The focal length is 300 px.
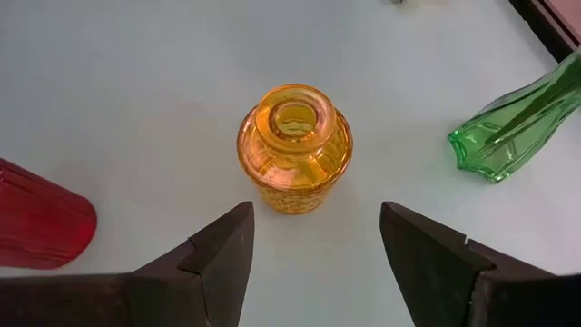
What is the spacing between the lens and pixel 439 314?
0.07m

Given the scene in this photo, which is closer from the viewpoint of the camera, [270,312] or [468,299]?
[468,299]

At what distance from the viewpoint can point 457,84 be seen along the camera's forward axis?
0.30 m

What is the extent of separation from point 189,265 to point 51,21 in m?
0.40

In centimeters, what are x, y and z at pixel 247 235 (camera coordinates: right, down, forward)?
(-1.5, 2.2, 8.9)

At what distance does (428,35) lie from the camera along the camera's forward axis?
0.33 metres

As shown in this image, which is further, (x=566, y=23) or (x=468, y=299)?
(x=566, y=23)

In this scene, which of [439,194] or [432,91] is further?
[432,91]

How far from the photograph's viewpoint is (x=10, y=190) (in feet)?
0.54

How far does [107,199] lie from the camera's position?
0.792 feet

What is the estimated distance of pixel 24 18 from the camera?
0.32m

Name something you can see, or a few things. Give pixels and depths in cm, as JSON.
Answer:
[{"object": "yellow vase", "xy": [294, 148], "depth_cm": 15.6}, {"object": "red vase", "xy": [41, 222], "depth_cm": 18.5}]

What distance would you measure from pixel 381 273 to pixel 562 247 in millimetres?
150

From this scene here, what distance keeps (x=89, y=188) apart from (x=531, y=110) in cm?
34.0

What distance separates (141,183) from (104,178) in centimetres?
3.2

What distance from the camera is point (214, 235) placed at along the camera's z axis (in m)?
0.07

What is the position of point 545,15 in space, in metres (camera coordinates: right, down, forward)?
(0.272, -0.160, 0.319)

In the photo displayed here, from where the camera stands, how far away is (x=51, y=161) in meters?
0.25
